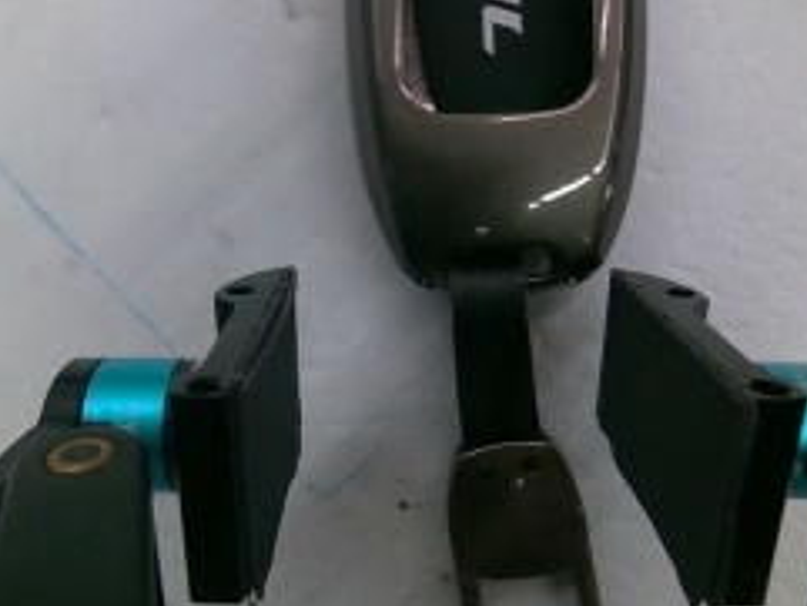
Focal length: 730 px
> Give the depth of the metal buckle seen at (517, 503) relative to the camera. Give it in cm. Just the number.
10.9
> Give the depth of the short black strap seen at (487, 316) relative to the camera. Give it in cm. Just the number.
10.3
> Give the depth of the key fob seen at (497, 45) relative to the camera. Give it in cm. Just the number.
9.9
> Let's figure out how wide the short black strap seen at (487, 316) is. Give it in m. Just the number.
0.010
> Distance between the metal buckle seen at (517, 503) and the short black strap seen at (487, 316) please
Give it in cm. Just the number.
3.0
